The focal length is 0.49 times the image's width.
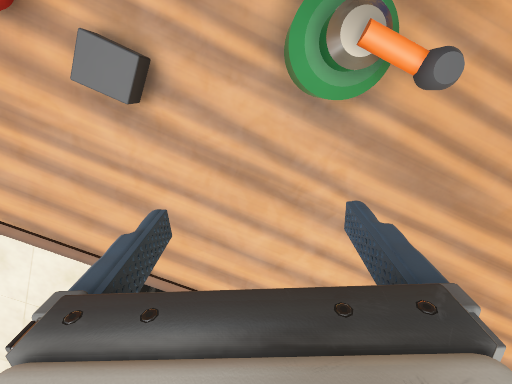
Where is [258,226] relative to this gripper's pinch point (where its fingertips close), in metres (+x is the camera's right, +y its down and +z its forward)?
(0.003, 0.030, 0.190)

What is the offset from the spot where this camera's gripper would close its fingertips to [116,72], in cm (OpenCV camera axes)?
(-13.9, -13.6, 9.3)

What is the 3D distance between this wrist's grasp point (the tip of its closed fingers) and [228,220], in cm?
19.2

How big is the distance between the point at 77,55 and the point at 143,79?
60 millimetres

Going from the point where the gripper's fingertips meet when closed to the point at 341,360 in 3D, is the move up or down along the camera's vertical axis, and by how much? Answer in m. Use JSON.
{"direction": "down", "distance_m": 0.018}

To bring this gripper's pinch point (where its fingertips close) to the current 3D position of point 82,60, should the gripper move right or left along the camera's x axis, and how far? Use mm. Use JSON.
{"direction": "left", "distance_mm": 170}

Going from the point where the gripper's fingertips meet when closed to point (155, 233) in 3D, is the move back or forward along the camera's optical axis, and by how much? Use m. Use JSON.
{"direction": "back", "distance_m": 0.020}

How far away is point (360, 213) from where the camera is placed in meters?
0.141

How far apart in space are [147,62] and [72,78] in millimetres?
74

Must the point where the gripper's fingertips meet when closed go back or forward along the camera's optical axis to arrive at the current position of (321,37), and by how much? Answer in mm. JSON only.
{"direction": "forward", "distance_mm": 43}

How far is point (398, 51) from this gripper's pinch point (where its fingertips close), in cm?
15.2

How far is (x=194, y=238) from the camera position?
0.362m

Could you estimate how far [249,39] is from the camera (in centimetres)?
26.9

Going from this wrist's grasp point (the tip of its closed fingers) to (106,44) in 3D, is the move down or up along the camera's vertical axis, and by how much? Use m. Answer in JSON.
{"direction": "up", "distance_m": 0.158}

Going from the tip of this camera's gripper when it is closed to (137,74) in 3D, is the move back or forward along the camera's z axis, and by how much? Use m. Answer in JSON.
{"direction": "forward", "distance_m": 0.098}

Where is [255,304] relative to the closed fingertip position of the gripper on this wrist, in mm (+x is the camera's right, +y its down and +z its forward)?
(0, 13, -94)

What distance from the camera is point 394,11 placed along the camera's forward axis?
8.41 inches

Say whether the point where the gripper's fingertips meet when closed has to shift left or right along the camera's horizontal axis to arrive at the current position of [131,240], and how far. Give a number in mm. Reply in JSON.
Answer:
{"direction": "left", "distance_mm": 61}

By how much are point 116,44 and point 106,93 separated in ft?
0.157

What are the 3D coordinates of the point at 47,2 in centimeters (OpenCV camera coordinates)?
(-21.0, -19.1, 26.0)
